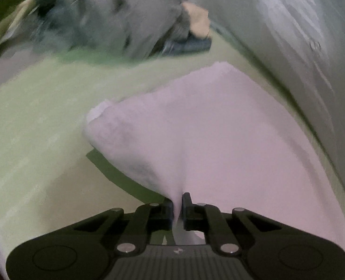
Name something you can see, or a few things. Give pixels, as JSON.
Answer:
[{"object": "white garment", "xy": [201, 126]}]

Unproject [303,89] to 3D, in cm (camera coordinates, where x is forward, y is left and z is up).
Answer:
(33.1, -32.3, 13.4)

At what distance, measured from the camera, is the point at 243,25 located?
0.378 metres

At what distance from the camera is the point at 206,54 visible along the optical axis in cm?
35.9

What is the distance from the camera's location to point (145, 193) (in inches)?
7.18

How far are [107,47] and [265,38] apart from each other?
37.2 cm

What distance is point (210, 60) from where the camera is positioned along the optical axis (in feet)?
1.154

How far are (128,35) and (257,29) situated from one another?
1.096 ft

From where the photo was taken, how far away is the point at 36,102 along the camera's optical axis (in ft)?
0.644

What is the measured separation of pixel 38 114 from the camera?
18.9 centimetres

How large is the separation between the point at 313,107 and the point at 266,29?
0.753 feet

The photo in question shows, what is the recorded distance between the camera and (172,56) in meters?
0.317

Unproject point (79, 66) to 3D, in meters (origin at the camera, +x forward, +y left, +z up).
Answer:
(0.248, 0.157, 0.128)

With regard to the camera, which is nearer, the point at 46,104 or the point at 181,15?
the point at 46,104

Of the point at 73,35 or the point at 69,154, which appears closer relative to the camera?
the point at 69,154

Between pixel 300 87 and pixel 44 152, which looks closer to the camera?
pixel 44 152

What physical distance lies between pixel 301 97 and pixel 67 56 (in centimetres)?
52.9

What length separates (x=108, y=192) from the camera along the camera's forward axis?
172 millimetres
